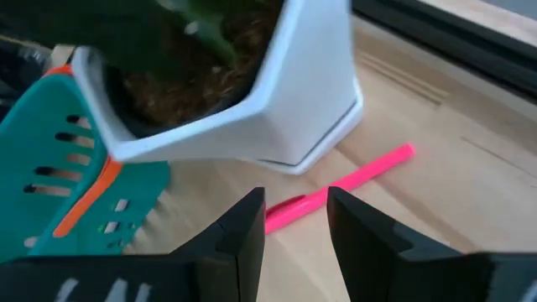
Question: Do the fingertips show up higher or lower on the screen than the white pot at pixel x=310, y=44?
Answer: lower

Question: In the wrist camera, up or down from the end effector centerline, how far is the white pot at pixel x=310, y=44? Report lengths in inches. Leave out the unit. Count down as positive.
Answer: -2.2

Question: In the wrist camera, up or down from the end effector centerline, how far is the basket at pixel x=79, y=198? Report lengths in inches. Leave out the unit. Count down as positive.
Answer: 1.8

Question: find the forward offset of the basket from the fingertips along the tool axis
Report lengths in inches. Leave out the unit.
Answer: 3.0

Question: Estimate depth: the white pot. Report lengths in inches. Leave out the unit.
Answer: 4.1

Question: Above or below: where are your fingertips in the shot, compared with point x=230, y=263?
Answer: above

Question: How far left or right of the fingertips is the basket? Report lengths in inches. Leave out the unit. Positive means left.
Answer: 6.0

